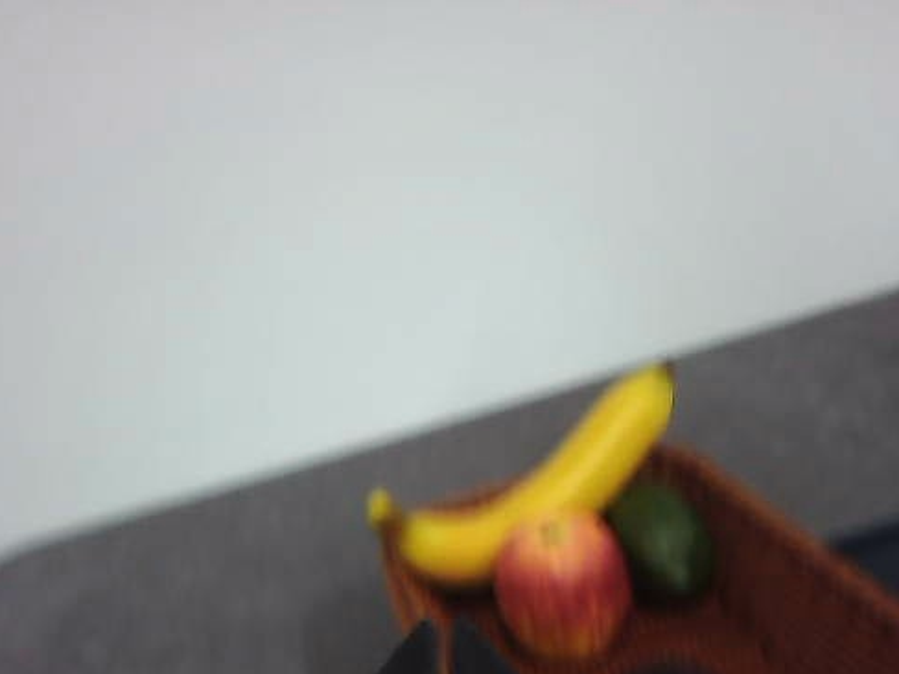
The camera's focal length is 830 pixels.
The apple — how wide is it in reality? Answer in a sentence. -> My estimate is 2.6 inches.
How much distance separates the camera from the apple? Tell me briefly. -> About 15.4 inches.
